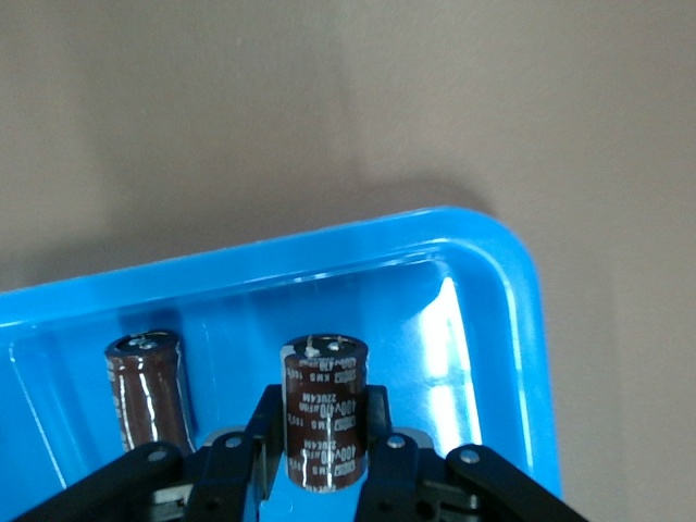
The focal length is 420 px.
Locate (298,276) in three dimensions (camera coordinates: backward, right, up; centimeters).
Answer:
(-15.6, -2.0, -0.4)

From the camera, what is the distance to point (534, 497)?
0.308 ft

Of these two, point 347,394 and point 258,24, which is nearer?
point 347,394

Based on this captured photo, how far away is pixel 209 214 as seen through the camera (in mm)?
184

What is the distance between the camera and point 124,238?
0.188 metres

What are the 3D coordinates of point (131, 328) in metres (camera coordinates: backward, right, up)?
(-0.195, -0.102, -0.029)

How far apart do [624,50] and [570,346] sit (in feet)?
0.407

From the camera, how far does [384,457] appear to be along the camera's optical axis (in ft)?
0.363

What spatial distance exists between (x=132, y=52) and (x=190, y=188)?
5.9 centimetres

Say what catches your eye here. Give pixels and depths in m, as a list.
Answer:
- brown electrolytic capacitor [324,413]: 0.136 m
- tray floor [436,360]: 0.191 m

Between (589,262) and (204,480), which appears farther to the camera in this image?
(589,262)

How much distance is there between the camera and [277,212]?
0.183m

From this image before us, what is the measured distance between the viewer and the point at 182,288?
155 mm

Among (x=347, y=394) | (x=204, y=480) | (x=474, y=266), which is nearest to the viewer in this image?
(x=204, y=480)

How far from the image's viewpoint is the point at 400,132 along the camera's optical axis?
0.174 m

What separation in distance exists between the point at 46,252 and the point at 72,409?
0.079 metres

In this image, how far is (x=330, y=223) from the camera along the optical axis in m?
0.183

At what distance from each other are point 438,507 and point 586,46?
0.173m
